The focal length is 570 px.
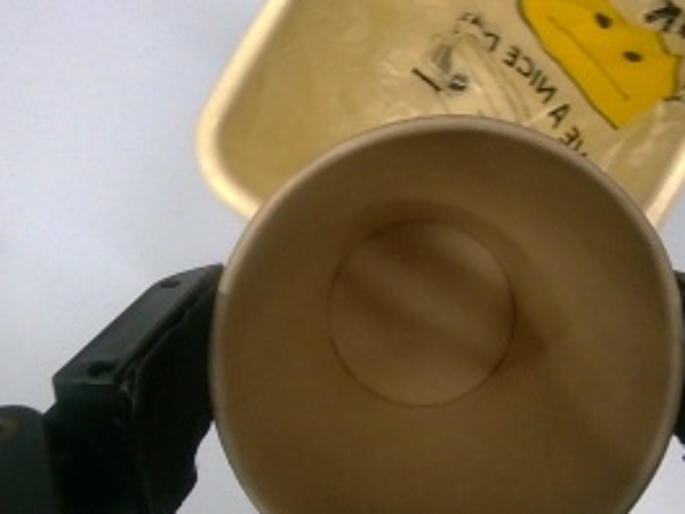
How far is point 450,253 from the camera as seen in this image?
0.521 ft

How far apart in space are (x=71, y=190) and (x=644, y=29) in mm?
320

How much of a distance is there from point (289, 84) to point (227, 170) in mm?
62

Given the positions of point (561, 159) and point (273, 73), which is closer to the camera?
point (561, 159)

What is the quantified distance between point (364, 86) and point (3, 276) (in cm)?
24.6

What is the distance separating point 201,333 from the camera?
85 millimetres

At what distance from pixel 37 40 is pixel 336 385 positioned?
332 millimetres

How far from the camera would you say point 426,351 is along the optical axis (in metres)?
0.159

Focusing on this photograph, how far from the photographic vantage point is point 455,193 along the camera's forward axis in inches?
4.46

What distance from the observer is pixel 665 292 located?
0.078m

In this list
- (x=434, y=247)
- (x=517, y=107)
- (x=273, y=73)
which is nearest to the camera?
(x=434, y=247)

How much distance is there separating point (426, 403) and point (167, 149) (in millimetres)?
258

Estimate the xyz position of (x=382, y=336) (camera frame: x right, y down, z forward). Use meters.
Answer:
(0.012, 0.023, 0.161)

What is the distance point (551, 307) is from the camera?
125 mm

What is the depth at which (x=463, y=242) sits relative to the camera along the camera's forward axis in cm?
15.7

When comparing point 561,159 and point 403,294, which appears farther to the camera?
point 403,294

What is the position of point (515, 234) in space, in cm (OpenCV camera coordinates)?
(3.8, -0.5, 12.2)

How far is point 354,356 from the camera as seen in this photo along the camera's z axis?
0.161m

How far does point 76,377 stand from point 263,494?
0.031 meters

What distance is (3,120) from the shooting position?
36.0 cm

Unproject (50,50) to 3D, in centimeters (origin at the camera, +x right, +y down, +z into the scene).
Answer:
(-17.9, -12.7, 36.1)

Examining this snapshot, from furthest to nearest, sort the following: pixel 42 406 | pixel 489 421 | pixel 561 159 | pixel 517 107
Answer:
pixel 42 406
pixel 517 107
pixel 489 421
pixel 561 159
